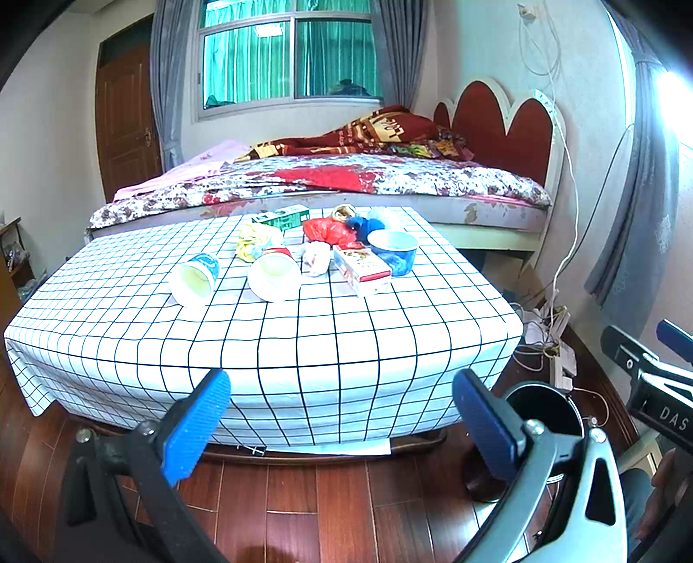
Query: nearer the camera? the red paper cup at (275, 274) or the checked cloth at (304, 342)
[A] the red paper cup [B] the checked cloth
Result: B
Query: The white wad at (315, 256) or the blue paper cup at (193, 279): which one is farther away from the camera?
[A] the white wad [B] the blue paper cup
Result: A
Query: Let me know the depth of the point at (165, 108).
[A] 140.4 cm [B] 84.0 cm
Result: A
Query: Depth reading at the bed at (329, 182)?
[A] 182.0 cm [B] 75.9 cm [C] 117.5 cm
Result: B
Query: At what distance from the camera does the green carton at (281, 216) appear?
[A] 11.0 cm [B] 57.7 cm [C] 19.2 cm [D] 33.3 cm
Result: B
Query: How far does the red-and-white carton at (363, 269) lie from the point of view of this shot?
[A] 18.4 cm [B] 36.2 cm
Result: B
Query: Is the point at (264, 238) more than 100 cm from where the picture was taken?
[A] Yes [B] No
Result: B
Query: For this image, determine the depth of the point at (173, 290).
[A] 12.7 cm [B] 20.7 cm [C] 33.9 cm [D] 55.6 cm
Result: C
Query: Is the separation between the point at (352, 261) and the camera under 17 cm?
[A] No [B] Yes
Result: A
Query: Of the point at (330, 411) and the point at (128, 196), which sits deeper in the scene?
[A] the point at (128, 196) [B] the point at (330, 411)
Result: A
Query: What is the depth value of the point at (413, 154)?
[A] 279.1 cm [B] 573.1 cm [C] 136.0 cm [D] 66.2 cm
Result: C
